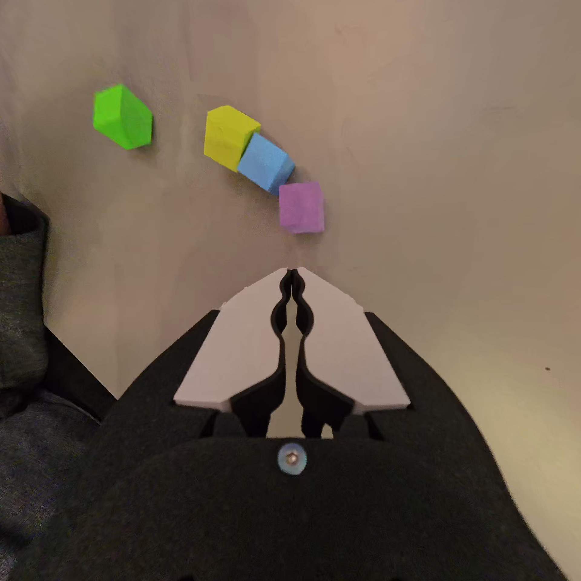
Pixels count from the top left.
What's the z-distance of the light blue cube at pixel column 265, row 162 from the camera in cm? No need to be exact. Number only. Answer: 15
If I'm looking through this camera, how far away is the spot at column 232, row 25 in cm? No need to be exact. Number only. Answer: 17
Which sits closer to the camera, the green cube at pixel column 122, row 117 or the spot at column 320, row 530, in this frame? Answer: spot at column 320, row 530
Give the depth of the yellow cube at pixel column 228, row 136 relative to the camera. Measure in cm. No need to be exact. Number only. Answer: 15
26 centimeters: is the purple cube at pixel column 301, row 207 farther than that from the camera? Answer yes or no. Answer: No.
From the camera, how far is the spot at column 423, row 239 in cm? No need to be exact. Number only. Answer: 16
